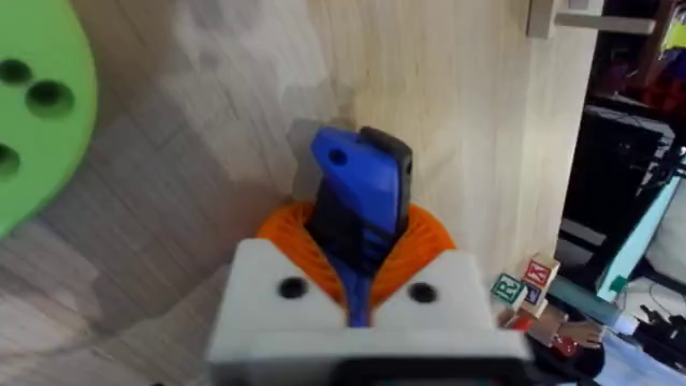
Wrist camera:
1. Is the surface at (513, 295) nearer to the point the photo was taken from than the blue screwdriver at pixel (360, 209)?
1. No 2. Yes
1
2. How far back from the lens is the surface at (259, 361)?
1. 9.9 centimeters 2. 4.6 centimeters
1
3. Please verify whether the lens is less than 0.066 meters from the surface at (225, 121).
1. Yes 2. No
2
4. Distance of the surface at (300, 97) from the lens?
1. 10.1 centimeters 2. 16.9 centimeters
2
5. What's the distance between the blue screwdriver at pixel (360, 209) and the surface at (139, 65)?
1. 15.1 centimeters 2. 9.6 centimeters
2
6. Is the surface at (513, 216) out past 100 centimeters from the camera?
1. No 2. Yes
1
